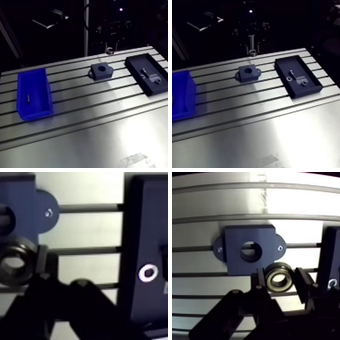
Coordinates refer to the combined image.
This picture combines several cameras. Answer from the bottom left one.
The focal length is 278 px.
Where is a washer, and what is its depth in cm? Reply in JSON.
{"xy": [148, 274], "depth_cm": 31.3}
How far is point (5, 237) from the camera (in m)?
0.179
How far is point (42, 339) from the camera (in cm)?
9.0
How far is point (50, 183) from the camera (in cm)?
27.3
